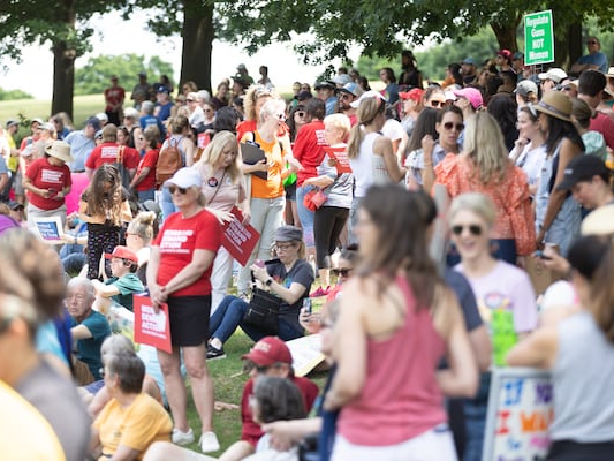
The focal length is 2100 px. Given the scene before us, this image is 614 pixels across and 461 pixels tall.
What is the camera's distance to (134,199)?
88.8 feet

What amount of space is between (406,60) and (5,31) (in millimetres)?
18328

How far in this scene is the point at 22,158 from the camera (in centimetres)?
3417

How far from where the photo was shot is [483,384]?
370 inches

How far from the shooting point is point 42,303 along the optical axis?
6.56 meters

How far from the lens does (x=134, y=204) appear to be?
24951 mm

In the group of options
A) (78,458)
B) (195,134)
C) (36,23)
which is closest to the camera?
(78,458)

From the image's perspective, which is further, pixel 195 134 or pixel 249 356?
pixel 195 134

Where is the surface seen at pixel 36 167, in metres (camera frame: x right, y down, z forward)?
(-3.29, -0.76, 25.45)

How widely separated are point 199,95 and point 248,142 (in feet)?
39.8

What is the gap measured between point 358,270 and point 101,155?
803 inches

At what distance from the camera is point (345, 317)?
7550 millimetres

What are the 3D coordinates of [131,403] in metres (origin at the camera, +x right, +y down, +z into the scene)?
(-1.08, 1.07, 12.91)

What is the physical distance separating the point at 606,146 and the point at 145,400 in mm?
4247

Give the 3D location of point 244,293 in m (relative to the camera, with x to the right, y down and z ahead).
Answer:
(-0.60, 0.61, 20.34)

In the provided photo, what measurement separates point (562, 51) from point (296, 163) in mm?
17763

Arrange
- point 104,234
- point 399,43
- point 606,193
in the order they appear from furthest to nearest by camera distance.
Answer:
point 399,43 → point 104,234 → point 606,193

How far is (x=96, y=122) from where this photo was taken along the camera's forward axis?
33.5m

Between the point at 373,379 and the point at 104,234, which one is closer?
the point at 373,379

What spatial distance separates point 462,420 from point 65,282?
950 centimetres

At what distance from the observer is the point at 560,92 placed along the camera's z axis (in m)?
14.0

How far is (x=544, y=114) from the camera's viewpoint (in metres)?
14.0

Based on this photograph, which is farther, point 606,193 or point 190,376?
point 190,376
